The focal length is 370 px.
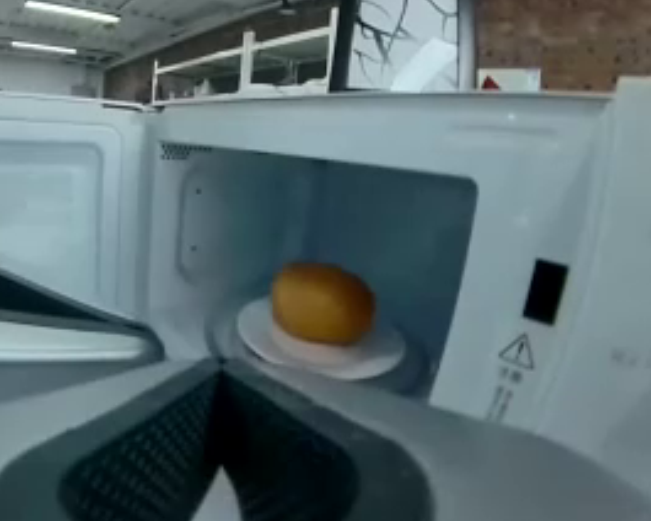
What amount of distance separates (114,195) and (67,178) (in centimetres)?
4.6

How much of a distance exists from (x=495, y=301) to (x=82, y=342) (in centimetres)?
14.4

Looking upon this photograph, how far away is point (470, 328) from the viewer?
15.6cm

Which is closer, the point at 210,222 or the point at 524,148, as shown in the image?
the point at 524,148

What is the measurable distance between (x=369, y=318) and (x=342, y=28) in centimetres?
24.6

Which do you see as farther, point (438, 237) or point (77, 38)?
point (77, 38)

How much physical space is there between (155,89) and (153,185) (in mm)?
3640

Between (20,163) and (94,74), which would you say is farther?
(94,74)

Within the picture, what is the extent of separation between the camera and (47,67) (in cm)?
297.8

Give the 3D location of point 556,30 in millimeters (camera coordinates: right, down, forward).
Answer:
(1507, -1293, 1928)

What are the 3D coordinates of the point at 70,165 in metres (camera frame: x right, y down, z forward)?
(-0.218, -0.075, 0.260)

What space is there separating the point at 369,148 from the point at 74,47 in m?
4.605

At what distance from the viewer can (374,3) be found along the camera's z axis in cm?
26.3

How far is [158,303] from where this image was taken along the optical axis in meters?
0.358

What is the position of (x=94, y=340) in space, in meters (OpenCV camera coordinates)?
(-0.066, 0.027, 0.097)

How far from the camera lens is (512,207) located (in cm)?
13.6

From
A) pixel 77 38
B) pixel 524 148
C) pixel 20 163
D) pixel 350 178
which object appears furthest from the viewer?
pixel 77 38

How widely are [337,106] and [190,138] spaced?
0.147 meters

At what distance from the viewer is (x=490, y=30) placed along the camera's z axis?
2.143m

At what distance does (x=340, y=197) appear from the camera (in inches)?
19.27

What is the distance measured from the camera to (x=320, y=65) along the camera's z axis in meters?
2.619

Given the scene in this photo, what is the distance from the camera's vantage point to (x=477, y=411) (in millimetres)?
158

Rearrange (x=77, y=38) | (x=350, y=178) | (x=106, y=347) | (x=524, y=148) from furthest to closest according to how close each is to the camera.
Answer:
(x=77, y=38) → (x=350, y=178) → (x=524, y=148) → (x=106, y=347)
